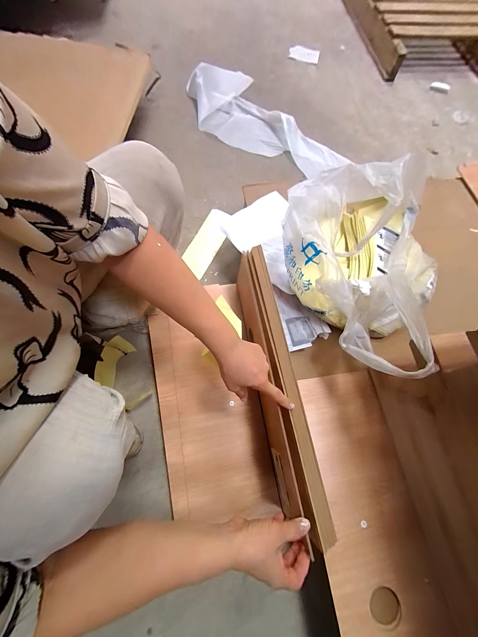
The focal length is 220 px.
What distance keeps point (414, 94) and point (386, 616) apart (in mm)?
1848

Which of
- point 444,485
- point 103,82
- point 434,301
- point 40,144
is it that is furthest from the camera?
point 103,82

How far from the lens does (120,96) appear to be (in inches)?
37.62

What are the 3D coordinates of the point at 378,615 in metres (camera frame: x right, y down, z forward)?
(0.224, 0.477, 0.359)

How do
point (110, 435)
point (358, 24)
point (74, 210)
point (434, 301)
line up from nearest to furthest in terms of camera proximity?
point (74, 210), point (110, 435), point (434, 301), point (358, 24)

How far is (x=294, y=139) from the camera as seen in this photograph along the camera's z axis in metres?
0.93

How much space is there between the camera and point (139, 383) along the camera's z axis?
1.842 feet

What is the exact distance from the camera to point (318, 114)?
3.357 feet

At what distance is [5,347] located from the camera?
18.1cm

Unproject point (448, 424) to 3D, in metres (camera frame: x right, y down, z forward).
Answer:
(0.321, 0.162, 0.342)

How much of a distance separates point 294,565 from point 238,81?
1.76m

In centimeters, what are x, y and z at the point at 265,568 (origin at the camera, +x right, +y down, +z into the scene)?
(3.4, 31.8, 28.4)

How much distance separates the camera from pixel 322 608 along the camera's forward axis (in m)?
0.43

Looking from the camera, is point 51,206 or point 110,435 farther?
point 110,435

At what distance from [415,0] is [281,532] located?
241.0 cm

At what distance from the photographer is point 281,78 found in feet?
3.78

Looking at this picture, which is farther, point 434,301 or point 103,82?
point 103,82

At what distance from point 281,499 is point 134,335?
0.51 m

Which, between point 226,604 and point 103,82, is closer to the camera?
point 226,604

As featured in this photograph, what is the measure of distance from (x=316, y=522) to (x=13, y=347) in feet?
1.44

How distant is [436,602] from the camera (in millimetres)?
359

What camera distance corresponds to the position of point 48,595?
0.20 m

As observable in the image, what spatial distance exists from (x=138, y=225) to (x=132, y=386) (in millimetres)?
447
